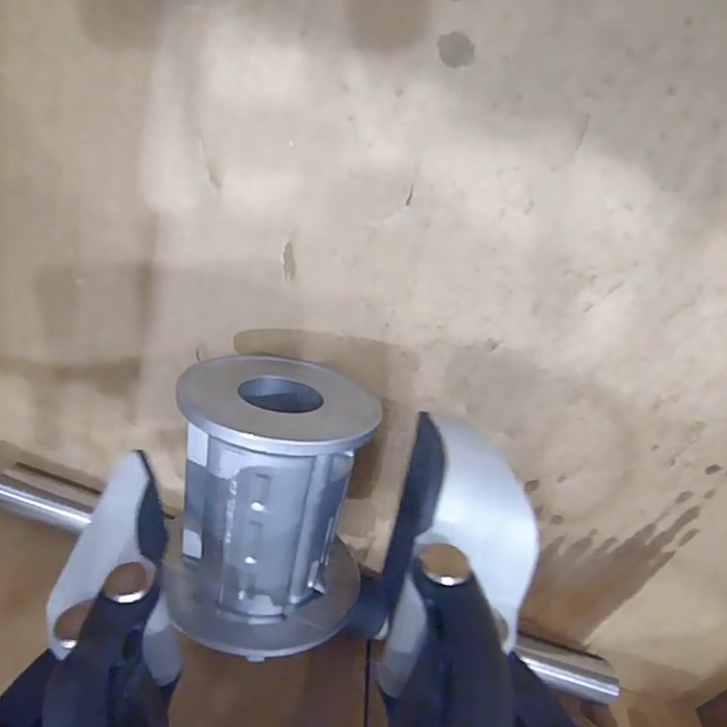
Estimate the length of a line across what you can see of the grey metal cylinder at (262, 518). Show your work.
Physical size ≈ 7.0 cm
Opposite edges: (244, 651), (285, 359)
Size in pixels = √((285 - 244)² + (651 - 359)²) = 295 px
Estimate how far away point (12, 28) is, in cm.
9.9
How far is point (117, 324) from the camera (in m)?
0.14
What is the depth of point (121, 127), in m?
0.11
